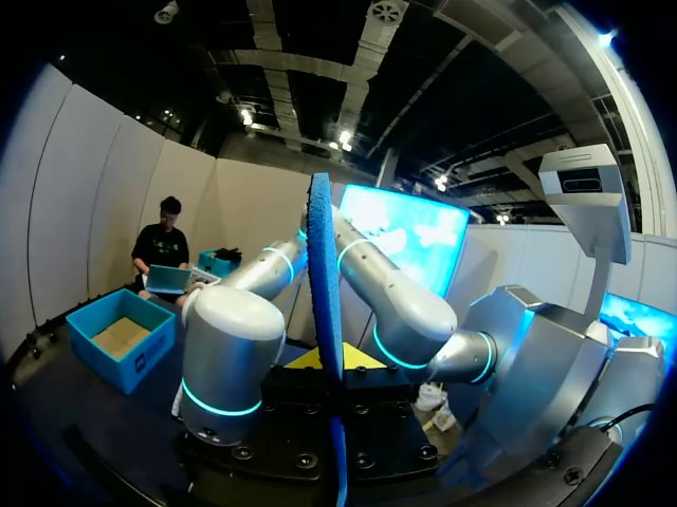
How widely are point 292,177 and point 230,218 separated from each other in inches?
34.62

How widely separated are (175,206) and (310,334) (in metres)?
1.892

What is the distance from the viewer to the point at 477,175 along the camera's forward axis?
186.36 inches

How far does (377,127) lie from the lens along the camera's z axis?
4456mm

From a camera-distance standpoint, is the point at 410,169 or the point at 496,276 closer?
the point at 496,276

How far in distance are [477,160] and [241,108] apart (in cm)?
603.7

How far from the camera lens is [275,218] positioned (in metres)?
2.364

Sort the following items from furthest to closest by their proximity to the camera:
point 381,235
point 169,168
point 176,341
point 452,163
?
point 452,163
point 169,168
point 381,235
point 176,341

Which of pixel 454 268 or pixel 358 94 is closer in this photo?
pixel 454 268

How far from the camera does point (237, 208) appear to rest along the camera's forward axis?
2398 mm

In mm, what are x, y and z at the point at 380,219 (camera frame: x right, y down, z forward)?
(341, -311, 1710)

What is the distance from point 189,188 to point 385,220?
7.726ft

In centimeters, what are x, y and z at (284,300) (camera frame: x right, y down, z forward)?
(-57.0, 45.1, 235.3)

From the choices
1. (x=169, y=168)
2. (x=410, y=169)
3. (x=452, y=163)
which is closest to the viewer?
(x=169, y=168)

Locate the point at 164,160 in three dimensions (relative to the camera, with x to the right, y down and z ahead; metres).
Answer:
(-1.979, -1.139, 1.815)

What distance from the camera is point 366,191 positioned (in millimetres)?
1763

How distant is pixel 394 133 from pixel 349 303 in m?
4.164

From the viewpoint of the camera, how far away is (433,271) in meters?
1.495

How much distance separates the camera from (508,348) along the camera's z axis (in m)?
0.342

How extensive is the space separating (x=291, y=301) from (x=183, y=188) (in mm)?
1931

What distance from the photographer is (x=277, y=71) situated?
3.080 m

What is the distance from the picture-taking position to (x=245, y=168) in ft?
7.799
